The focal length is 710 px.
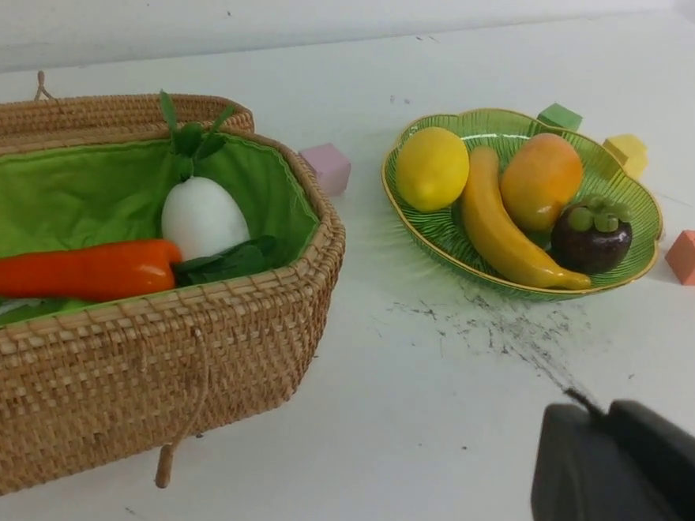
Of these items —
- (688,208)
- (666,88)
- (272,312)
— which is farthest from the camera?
(666,88)

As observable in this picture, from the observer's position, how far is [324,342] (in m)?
0.530

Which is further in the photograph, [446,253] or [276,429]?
[446,253]

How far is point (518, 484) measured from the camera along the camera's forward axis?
1.570ft

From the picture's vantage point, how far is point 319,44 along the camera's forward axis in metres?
0.872

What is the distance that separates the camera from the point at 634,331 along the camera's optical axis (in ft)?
1.963

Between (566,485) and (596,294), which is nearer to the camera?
(566,485)

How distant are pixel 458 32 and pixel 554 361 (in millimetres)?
550

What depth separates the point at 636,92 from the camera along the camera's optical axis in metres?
0.909

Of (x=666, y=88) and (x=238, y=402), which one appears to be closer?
(x=238, y=402)

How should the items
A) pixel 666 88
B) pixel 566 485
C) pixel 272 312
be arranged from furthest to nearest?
pixel 666 88 → pixel 272 312 → pixel 566 485

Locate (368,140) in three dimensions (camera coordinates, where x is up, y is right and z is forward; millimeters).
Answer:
(123, 21, 739)

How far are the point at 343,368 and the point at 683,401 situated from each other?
0.856 feet

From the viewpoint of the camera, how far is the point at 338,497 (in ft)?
1.453

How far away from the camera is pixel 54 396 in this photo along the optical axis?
361 millimetres

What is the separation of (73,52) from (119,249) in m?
0.417

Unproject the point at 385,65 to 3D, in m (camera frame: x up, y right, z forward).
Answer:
(0.235, 0.045, 0.865)

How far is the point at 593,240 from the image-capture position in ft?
1.860

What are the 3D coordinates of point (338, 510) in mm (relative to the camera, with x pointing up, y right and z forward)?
(-154, -6, 437)

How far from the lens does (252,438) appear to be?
45.9 centimetres

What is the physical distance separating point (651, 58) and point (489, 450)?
0.717 m

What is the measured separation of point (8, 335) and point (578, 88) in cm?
75.5

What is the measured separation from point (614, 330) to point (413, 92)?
37.2cm
